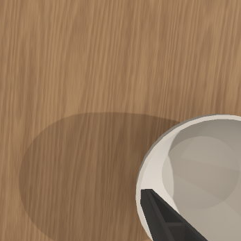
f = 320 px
The separation between the fingertips and the bowl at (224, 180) measures 7.5 in.
